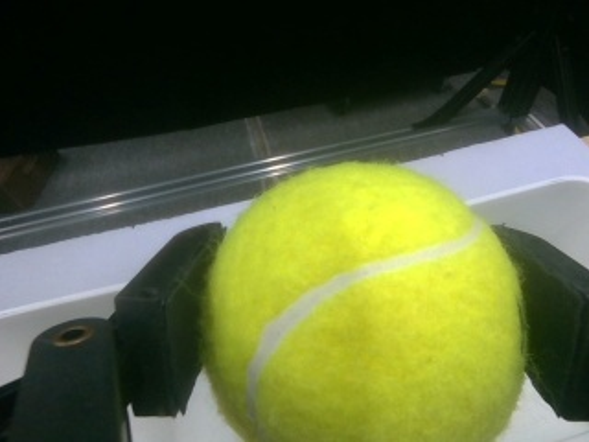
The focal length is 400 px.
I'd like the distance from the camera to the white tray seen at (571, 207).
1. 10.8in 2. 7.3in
2. 7.3in
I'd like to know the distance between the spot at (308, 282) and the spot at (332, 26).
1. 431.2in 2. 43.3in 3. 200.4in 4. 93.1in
2. 43.3in
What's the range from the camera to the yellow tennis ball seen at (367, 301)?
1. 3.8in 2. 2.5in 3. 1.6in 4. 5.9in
2. 2.5in
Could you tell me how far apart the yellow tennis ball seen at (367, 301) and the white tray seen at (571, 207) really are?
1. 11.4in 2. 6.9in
2. 6.9in
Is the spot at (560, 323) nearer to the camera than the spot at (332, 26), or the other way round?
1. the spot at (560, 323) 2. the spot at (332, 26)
1. the spot at (560, 323)
